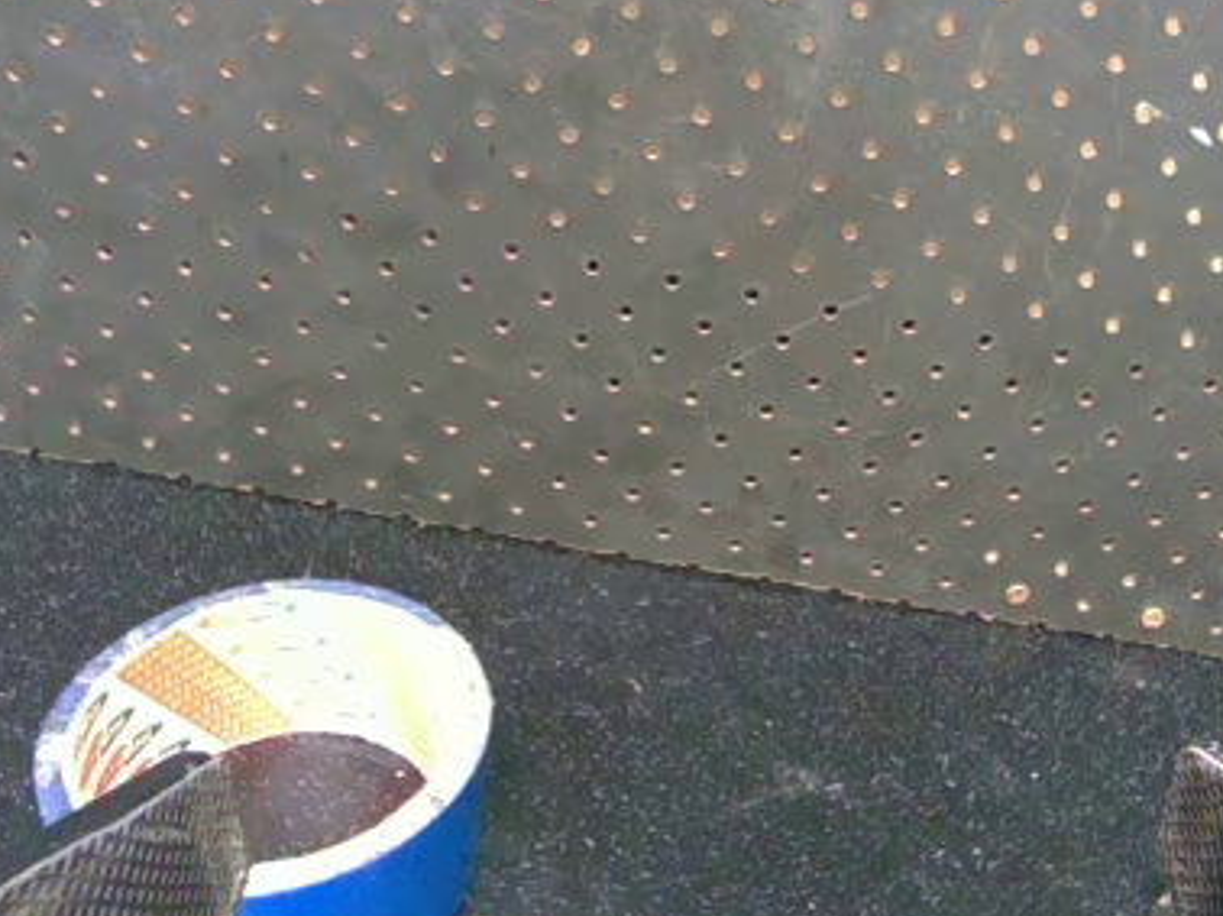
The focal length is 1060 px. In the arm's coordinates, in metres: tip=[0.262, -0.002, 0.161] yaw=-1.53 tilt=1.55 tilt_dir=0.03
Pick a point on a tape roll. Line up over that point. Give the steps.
Tape roll: at (276, 742)
Going straight down, the gripper lands: below the image
Offset right in the image ≈ -0.085 m
Offset up in the image ≈ 0.119 m
Image right, in the arm's axes = (cos(yaw), sin(yaw)) = (cos(-1.53), sin(-1.53)) = (0.041, -0.999)
Image up, in the arm's axes = (-sin(yaw), cos(yaw)) = (0.999, 0.041)
Move = offset right · image right + offset up · image up = -0.085 · (0.041, -0.999) + 0.119 · (0.999, 0.041) = (0.115, 0.090) m
New position = tip + move = (0.262, -0.002) + (0.115, 0.090) = (0.377, 0.088) m
Length of the move = √(0.115² + 0.090²) = 0.146 m
Lined up before the move (within 0.02 m)? 0.146 ≥ 0.02, so no
